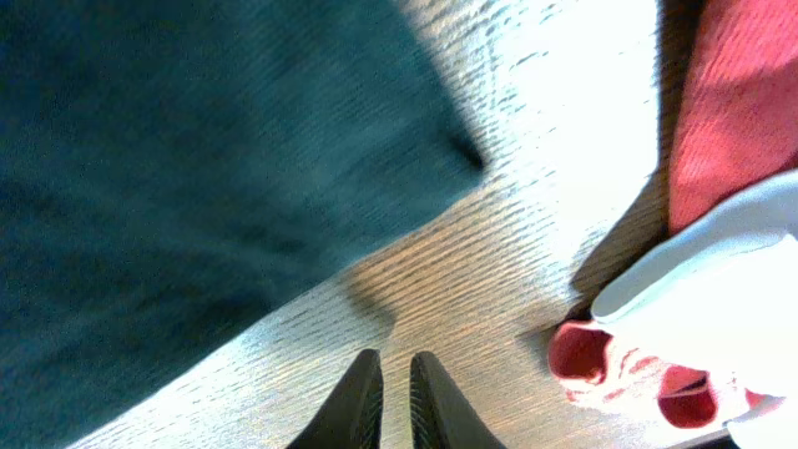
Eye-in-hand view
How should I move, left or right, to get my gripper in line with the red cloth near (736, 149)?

right

